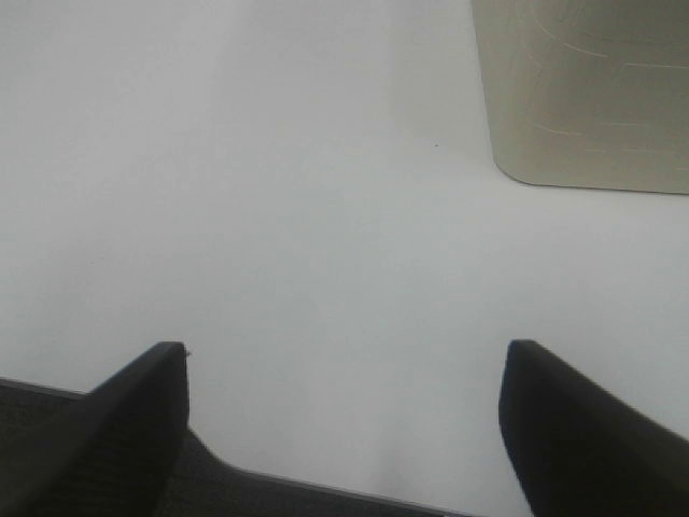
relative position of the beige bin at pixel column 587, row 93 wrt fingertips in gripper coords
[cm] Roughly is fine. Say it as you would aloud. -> fifteen centimetres right / four centimetres up / twenty-three centimetres forward
